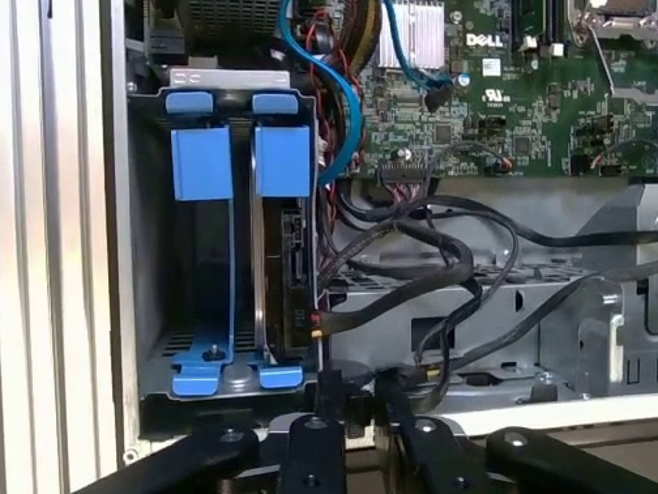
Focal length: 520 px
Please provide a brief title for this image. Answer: Robotic Gripper over an Open Dell Computer
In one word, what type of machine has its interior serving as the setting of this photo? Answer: Computer
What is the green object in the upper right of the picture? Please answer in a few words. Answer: A circuit board
does the disk at <287, 167> sit further than 8 cm away from the lens
True or false? Answer: true
Please tell me whether the surface at <532, 480> or the surface at <482, 109> is farther from the camera. Answer: That's the surface at <482, 109>.
Going by depth from the camera, is the surface at <464, 339> the nearer one relative to the surface at <142, 305>? True or false? Answer: false
